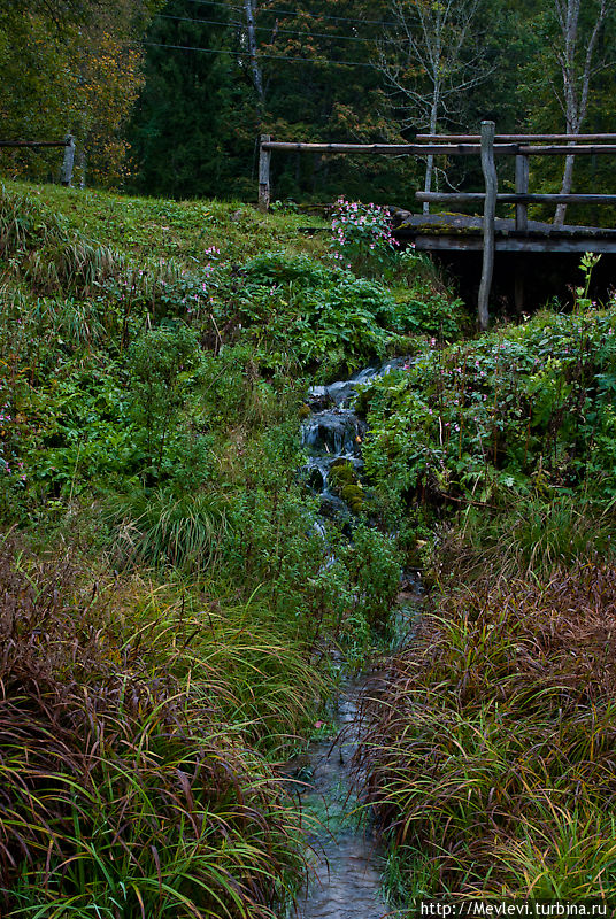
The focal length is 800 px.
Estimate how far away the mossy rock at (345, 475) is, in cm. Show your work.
Opposite edges: (328, 477), (357, 477)
Physical size ~ 26.0 cm
Apparent size = 357 - 328 = 29 px
Distance from the camera = focal length * physical size / apparent size = 800 * 26.0 / 29 = 717.2 cm
